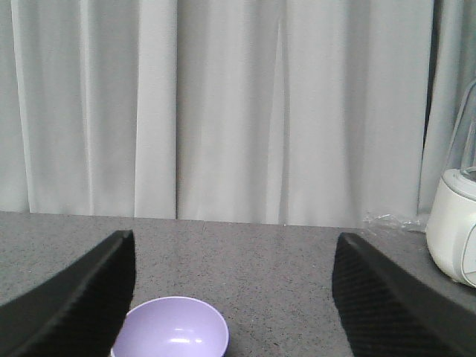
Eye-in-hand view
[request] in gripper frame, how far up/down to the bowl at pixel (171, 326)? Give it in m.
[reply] It's 0.301 metres down in the gripper's frame.
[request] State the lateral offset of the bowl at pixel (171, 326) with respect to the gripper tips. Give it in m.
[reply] Maybe 0.084 metres left.
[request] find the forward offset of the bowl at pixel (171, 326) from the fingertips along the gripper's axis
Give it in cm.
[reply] 27.7 centimetres more.
